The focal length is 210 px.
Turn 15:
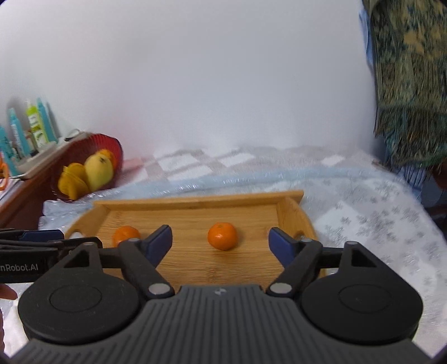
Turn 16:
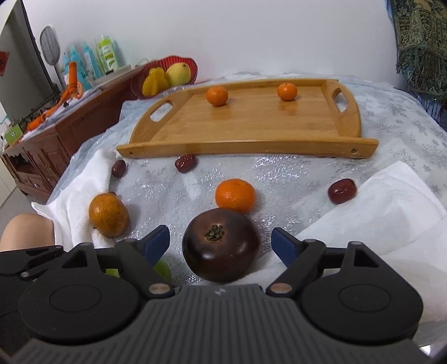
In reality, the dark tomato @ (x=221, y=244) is 0.05 metres wide.
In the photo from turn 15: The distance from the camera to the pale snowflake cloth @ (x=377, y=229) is 0.24 metres.
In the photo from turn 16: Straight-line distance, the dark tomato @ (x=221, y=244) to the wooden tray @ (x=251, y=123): 0.22 metres.
